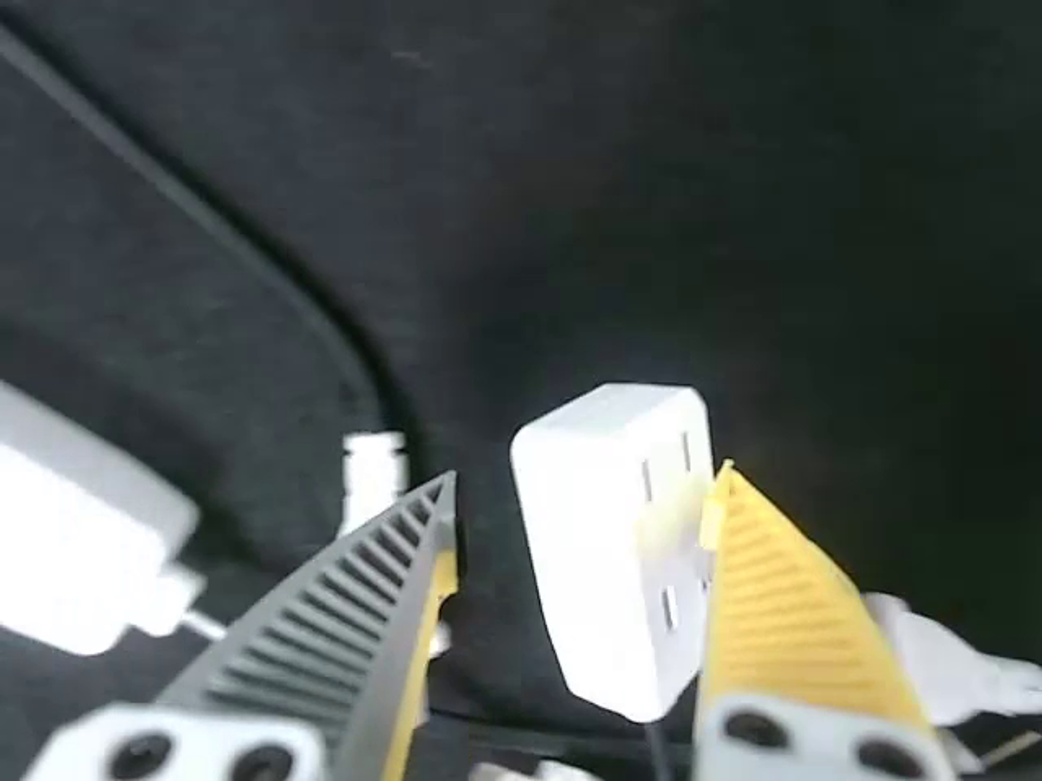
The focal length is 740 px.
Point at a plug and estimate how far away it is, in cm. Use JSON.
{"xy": [612, 471], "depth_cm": 10.4}
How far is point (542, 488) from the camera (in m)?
0.111
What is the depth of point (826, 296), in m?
0.128
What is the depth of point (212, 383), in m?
0.133
